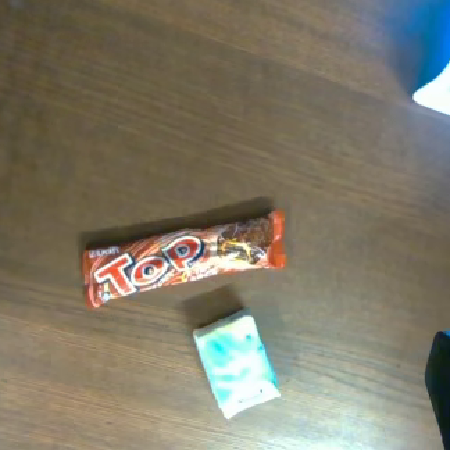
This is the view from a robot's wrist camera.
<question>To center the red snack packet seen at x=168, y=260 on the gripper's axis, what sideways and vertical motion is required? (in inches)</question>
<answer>Left: 1.3in; down: 5.5in</answer>
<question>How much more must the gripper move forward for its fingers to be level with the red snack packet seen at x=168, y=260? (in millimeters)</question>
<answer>250mm</answer>
